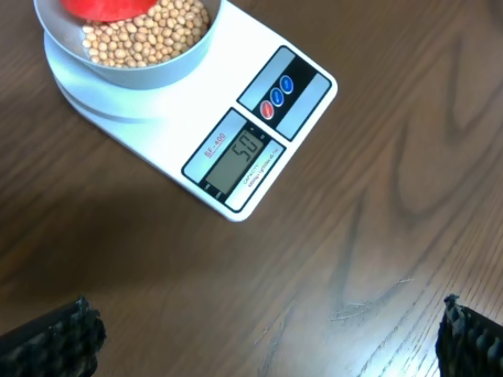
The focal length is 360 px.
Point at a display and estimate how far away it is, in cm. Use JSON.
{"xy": [244, 150], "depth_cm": 28.2}
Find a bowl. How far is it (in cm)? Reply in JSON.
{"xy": [149, 77], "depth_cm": 23.3}
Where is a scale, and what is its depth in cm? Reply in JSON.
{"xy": [217, 127], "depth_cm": 28.0}
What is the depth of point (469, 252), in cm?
30.4
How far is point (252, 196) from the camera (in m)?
0.277
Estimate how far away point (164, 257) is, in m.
0.275
